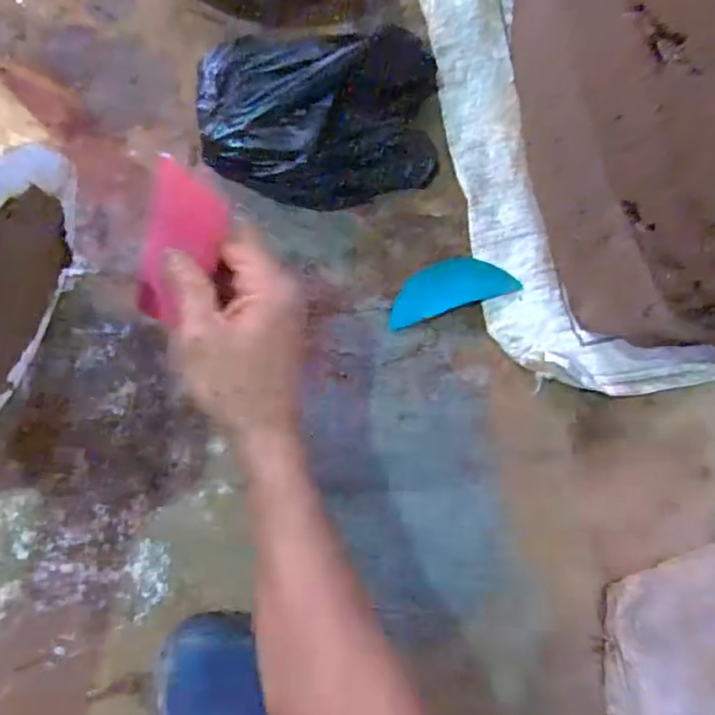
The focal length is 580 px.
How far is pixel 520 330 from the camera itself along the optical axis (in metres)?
0.501

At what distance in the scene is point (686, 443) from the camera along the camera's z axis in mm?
509

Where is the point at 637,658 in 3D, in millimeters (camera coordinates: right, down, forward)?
(244, 262, 502)

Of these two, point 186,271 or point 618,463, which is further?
point 618,463

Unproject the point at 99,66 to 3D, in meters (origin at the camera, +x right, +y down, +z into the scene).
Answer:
(-0.210, -0.236, 0.467)

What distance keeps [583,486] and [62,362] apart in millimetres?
453

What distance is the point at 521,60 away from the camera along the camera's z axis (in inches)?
20.62

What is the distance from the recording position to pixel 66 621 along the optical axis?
443 millimetres

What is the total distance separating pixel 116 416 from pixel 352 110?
0.317m

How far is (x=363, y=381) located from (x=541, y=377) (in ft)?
0.483

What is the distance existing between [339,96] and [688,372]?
0.390 m

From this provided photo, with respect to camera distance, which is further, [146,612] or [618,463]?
[618,463]

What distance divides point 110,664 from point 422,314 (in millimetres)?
375

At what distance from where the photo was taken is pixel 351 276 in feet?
1.616

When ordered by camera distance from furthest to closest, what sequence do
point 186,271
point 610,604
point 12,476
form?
point 610,604
point 12,476
point 186,271

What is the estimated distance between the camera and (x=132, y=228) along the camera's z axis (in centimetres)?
47.6

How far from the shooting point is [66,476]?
454 millimetres

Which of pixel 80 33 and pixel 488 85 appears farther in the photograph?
pixel 488 85

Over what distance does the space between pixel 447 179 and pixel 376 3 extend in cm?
16.2

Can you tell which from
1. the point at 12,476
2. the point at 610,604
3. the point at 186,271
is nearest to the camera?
the point at 186,271

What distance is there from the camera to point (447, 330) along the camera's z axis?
0.498 metres

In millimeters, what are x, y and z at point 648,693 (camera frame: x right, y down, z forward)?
(253, 291, 499)

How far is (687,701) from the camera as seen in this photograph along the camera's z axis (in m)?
0.494
